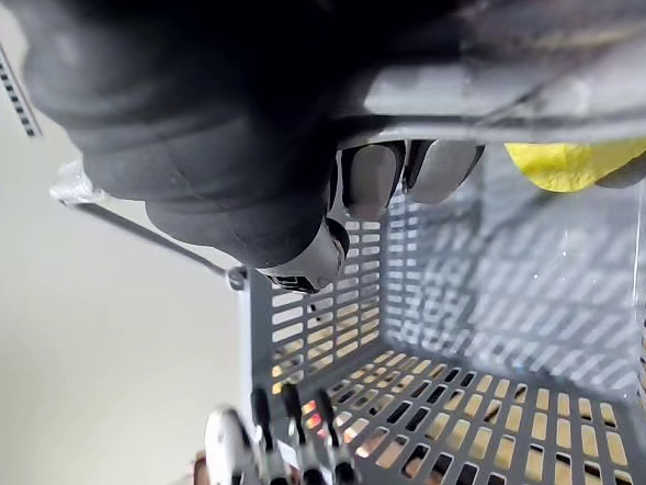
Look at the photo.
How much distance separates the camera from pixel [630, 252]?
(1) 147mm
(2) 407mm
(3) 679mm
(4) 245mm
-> (4) 245mm
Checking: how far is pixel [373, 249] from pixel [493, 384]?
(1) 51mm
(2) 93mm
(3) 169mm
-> (3) 169mm
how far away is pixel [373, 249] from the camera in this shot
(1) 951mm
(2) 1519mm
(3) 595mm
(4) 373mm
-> (4) 373mm
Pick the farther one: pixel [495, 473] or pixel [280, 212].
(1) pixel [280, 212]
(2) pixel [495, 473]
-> (2) pixel [495, 473]
